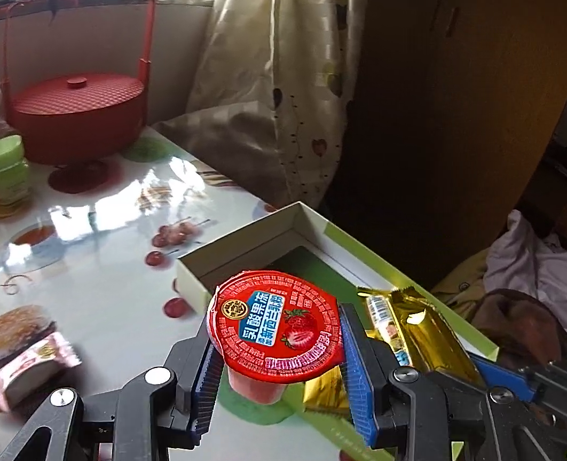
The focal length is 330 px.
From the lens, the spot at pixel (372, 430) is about 7 cm away.
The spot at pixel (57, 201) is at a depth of 30 cm.
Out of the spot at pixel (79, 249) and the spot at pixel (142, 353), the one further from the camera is the spot at pixel (79, 249).
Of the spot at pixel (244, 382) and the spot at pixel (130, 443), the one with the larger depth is the spot at pixel (244, 382).
